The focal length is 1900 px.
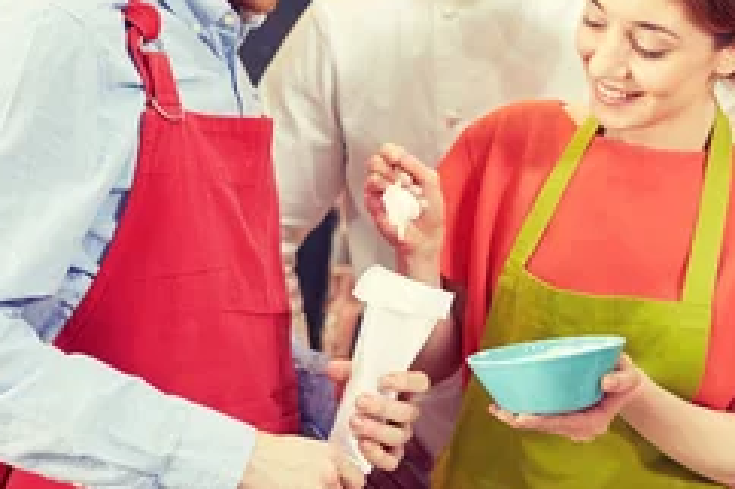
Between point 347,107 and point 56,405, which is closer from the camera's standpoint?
point 56,405

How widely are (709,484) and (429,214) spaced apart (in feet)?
1.29

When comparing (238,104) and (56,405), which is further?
(238,104)

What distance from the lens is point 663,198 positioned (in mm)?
1952

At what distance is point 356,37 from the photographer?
247 cm

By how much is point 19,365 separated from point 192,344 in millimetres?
209

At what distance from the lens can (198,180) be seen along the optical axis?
1.76 m

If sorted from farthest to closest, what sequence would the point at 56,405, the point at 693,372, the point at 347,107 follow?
the point at 347,107 > the point at 693,372 > the point at 56,405

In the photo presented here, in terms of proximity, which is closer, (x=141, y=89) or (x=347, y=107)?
(x=141, y=89)

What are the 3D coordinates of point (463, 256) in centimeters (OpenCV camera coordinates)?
(10, 1, 206)

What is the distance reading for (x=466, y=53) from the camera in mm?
2462

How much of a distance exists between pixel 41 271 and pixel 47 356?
74 mm

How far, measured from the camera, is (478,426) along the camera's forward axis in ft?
6.49

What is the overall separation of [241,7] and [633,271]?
0.48 meters

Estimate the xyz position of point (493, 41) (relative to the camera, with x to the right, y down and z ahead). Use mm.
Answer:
(162, -263, 2451)

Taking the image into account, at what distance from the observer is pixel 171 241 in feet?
5.73

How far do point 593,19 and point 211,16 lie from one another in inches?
15.0

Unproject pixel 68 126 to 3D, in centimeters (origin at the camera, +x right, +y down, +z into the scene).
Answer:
(-26, -10, 167)

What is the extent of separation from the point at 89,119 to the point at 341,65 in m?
0.82

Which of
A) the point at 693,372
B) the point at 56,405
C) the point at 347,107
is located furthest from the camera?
the point at 347,107

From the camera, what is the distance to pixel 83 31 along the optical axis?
169 centimetres

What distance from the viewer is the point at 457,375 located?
2239 millimetres

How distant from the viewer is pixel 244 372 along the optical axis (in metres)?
1.81
